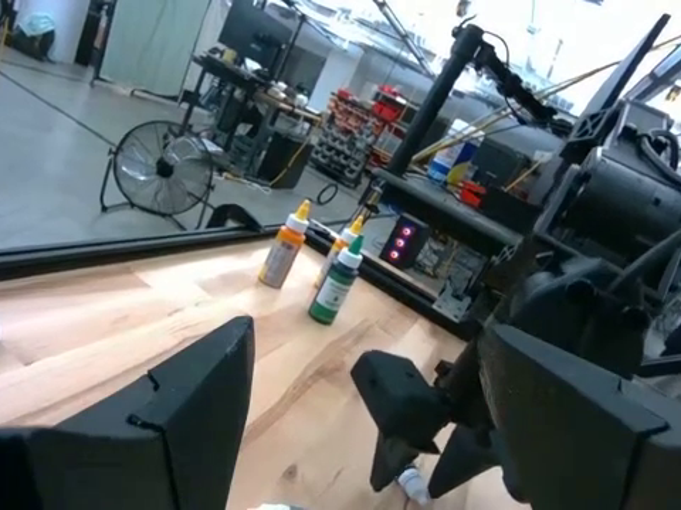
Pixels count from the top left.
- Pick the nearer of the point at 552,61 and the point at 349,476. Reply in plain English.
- It's the point at 349,476.
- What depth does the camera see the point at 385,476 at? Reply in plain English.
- Maybe 0.33 m.
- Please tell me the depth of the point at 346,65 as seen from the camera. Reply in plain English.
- That's 4.40 m.
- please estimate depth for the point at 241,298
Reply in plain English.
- It's 0.55 m away.
